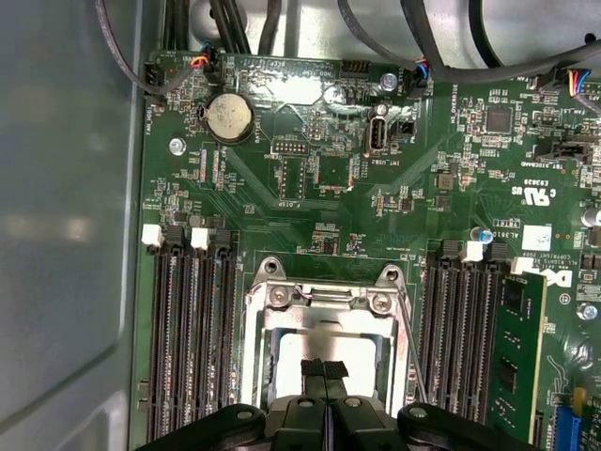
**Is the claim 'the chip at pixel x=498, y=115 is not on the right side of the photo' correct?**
no

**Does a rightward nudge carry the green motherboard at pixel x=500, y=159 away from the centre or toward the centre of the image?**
away from the centre

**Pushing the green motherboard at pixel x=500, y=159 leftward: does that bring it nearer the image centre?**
yes

